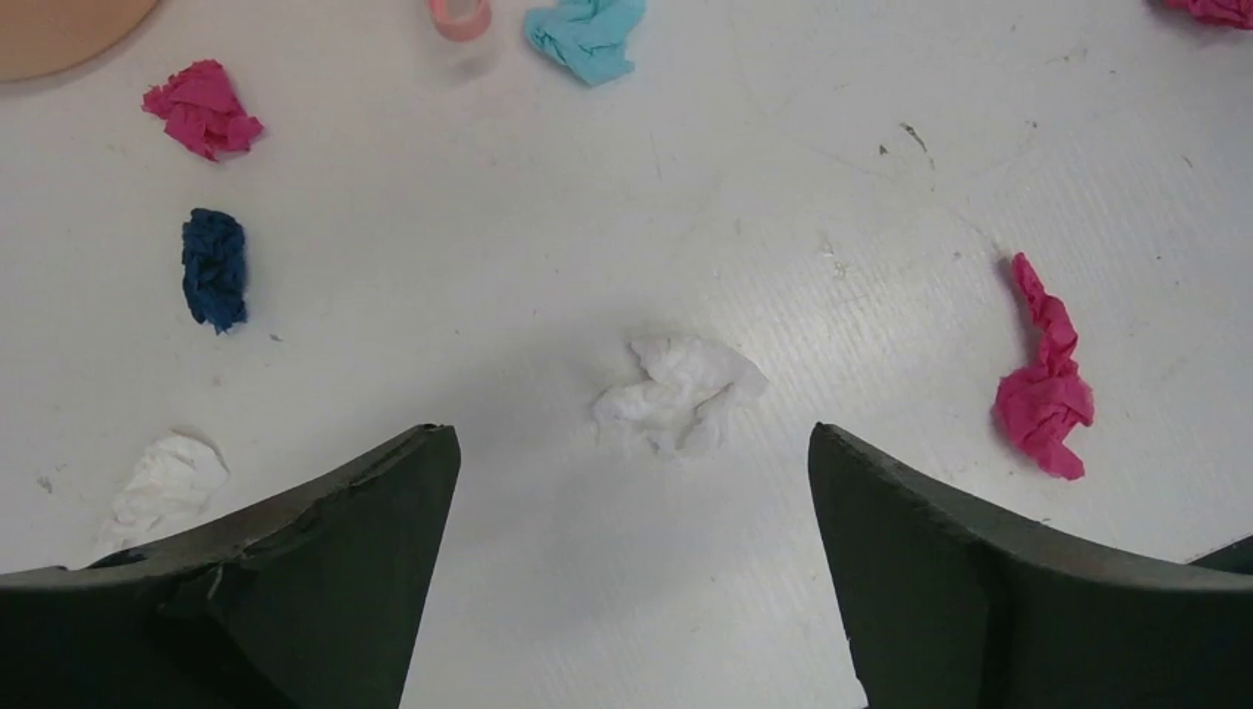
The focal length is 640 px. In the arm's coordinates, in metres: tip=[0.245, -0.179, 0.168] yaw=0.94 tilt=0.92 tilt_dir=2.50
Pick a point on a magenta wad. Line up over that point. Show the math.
Magenta wad: at (203, 110)
Spot straight below the gripper: (632, 414)
Error right in the picture ≈ -0.206 m
Error up in the picture ≈ 0.144 m
Picture right, in the arm's axes = (cos(yaw), sin(yaw)) = (cos(0.94), sin(0.94)) = (0.590, 0.808)
Picture up, in the arm's axes = (-sin(yaw), cos(yaw)) = (-0.808, 0.590)
Move = error right · picture right + error up · picture up = -0.206 · (0.590, 0.808) + 0.144 · (-0.808, 0.590) = (-0.238, -0.081) m
Goal = tip + move = (0.245, -0.179) + (-0.238, -0.081) = (0.007, -0.260) m
Distance to move = √((-0.238)² + (-0.081)²) = 0.251 m
Lined up before moving (within 0.02 m)? 0.251 ≥ 0.02, so no
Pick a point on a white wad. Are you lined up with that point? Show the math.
White wad: at (677, 392)
Spot straight below the gripper: (632, 414)
Error right in the picture ≈ 0.021 m
Error up in the picture ≈ 0.010 m
Picture right, in the arm's axes = (cos(yaw), sin(yaw)) = (cos(0.94), sin(0.94)) = (0.590, 0.808)
Picture up, in the arm's axes = (-sin(yaw), cos(yaw)) = (-0.808, 0.590)
Move = error right · picture right + error up · picture up = 0.021 · (0.590, 0.808) + 0.010 · (-0.808, 0.590) = (0.004, 0.023) m
Goal = tip + move = (0.245, -0.179) + (0.004, 0.023) = (0.249, -0.156) m
Distance to move = √(0.004² + 0.023²) = 0.023 m
Lined up (within 0.02 m)? 0.023 ≥ 0.02, so no
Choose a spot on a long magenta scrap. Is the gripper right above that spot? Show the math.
Long magenta scrap: at (1046, 381)
Spot straight below the gripper: (632, 414)
Error right in the picture ≈ 0.186 m
Error up in the picture ≈ 0.015 m
Picture right, in the arm's axes = (cos(yaw), sin(yaw)) = (cos(0.94), sin(0.94)) = (0.590, 0.808)
Picture up, in the arm's axes = (-sin(yaw), cos(yaw)) = (-0.808, 0.590)
Move = error right · picture right + error up · picture up = 0.186 · (0.590, 0.808) + 0.015 · (-0.808, 0.590) = (0.098, 0.159) m
Goal = tip + move = (0.245, -0.179) + (0.098, 0.159) = (0.343, -0.020) m
Distance to move = √(0.098² + 0.159²) = 0.187 m
Lined up (within 0.02 m)? 0.187 ≥ 0.02, so no
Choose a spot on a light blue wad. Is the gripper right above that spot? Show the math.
Light blue wad: at (587, 33)
Spot straight below the gripper: (632, 414)
Error right in the picture ≈ -0.022 m
Error up in the picture ≈ 0.181 m
Picture right, in the arm's axes = (cos(yaw), sin(yaw)) = (cos(0.94), sin(0.94)) = (0.590, 0.808)
Picture up, in the arm's axes = (-sin(yaw), cos(yaw)) = (-0.808, 0.590)
Move = error right · picture right + error up · picture up = -0.022 · (0.590, 0.808) + 0.181 · (-0.808, 0.590) = (-0.159, 0.089) m
Goal = tip + move = (0.245, -0.179) + (-0.159, 0.089) = (0.086, -0.090) m
Distance to move = √((-0.159)² + 0.089²) = 0.182 m
Lined up (within 0.02 m)? 0.182 ≥ 0.02, so no
